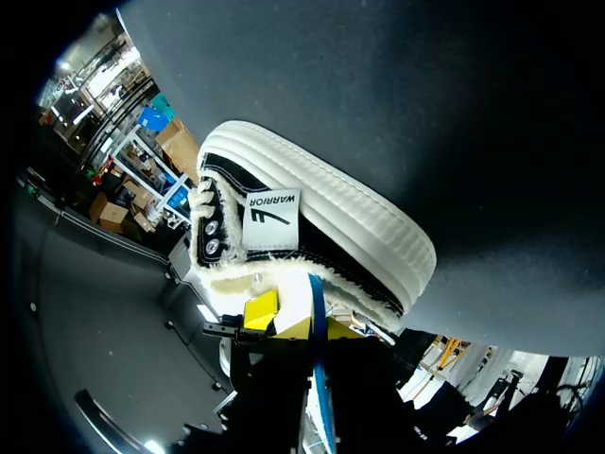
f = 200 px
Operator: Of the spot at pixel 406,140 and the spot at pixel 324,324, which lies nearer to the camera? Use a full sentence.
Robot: Of the spot at pixel 406,140 and the spot at pixel 324,324, nearest the camera position is the spot at pixel 406,140.
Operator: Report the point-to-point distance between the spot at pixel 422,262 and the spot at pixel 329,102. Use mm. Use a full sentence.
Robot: The 3D distance between the spot at pixel 422,262 and the spot at pixel 329,102 comes to 95 millimetres.
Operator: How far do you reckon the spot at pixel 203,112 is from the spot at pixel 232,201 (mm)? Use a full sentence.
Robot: distance from the spot at pixel 203,112 to the spot at pixel 232,201 is roughly 174 millimetres
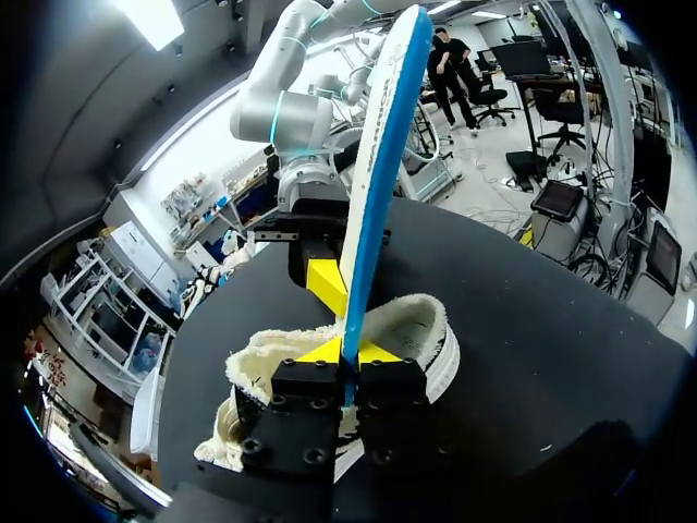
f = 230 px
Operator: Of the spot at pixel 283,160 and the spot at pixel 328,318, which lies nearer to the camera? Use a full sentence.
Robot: Of the spot at pixel 283,160 and the spot at pixel 328,318, nearest the camera position is the spot at pixel 328,318.
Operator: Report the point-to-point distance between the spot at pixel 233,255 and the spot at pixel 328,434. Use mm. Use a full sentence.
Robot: The 3D distance between the spot at pixel 233,255 and the spot at pixel 328,434 comes to 1337 millimetres.
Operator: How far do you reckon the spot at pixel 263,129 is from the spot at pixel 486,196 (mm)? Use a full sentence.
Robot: distance from the spot at pixel 263,129 to the spot at pixel 486,196 is roughly 1640 millimetres
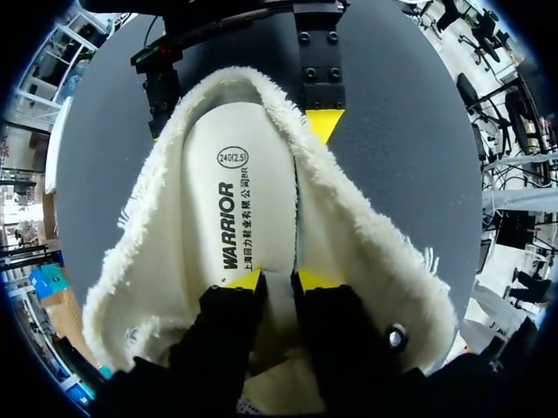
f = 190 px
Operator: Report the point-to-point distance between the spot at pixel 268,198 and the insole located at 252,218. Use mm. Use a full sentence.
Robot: The 3D distance between the spot at pixel 268,198 and the insole located at 252,218 comes to 14 millimetres.
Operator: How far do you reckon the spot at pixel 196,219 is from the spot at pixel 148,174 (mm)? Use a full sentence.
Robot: distance from the spot at pixel 196,219 to the spot at pixel 148,174 is roughly 40 millimetres
